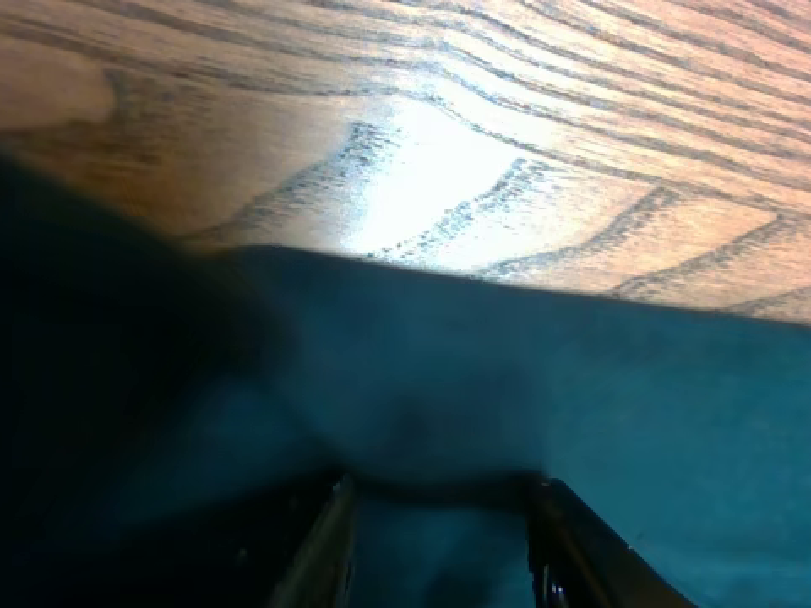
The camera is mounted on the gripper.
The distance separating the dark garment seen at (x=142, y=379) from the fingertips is 0.054 m.
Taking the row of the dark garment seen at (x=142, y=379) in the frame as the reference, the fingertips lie below it.
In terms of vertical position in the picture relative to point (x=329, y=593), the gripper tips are further up.
